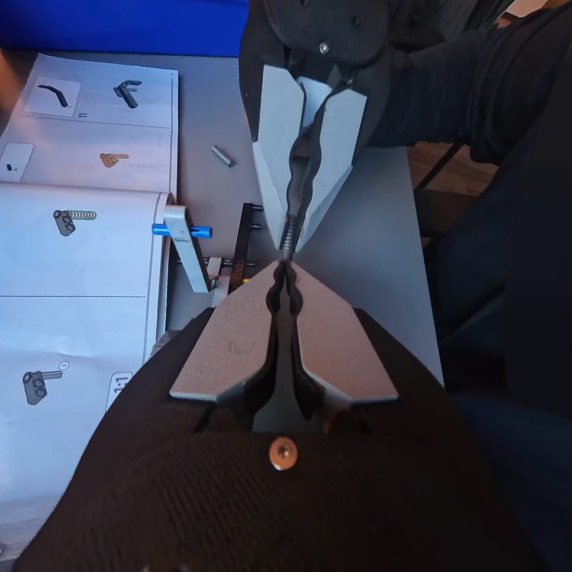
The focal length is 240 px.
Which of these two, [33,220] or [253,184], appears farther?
[253,184]

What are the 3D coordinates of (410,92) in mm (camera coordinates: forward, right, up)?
(252, 131, 203)

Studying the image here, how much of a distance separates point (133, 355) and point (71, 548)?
11.4 cm

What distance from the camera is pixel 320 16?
0.133m

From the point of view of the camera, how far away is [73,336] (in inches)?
5.23

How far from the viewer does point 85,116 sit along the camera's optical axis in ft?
0.704

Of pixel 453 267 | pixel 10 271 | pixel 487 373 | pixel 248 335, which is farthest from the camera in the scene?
pixel 453 267

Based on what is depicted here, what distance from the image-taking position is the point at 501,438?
0.541ft

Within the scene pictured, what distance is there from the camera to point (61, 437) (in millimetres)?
120

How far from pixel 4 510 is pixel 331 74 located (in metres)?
0.280

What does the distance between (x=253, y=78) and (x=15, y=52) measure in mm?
285

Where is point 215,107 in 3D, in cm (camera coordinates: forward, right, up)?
(26.0, -7.6, 19.4)

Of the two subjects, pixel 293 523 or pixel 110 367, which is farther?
pixel 110 367

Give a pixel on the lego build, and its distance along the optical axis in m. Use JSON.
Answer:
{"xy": [214, 267], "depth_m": 0.160}

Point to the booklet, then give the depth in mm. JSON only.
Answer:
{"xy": [77, 263], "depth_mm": 140}

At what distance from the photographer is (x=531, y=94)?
0.220 m

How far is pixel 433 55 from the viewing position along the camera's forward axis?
0.799ft

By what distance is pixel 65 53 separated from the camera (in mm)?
249

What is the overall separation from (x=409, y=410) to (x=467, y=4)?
1210mm
